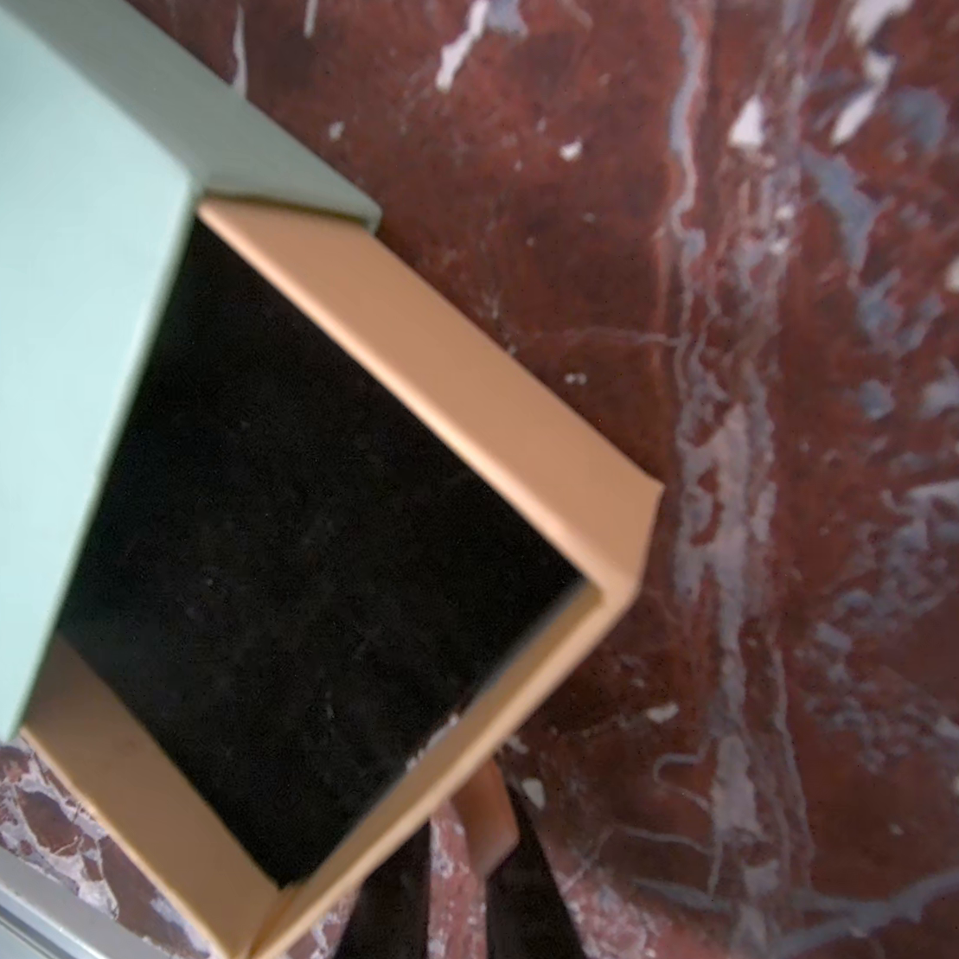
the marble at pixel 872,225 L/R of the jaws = Right
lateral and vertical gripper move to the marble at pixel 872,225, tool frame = 4.5cm to the right / 8.2cm up
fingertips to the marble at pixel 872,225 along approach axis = 0.7cm
